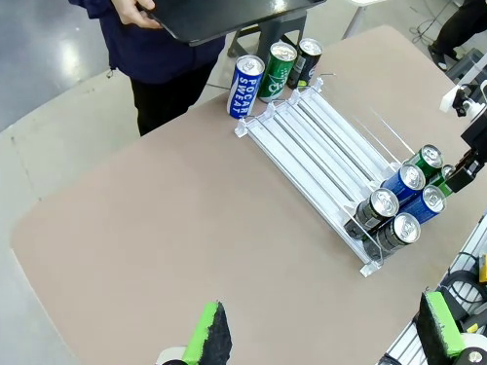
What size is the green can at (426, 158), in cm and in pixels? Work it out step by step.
True size: about 5.0 cm
Opposite edges: (418, 150), (438, 170)
Apparent size = sqrt((438 - 418)^2 + (170 - 150)^2) = 28 px
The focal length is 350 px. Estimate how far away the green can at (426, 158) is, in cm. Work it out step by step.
Distance = focal length * true size / apparent size = 350 * 5.0 / 28 = 62.5 cm
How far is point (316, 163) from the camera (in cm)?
70.0
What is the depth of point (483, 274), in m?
0.85
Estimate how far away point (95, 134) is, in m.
1.50
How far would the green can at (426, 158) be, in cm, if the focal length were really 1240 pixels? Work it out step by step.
Distance = focal length * true size / apparent size = 1240 * 5.0 / 28 = 221.4 cm
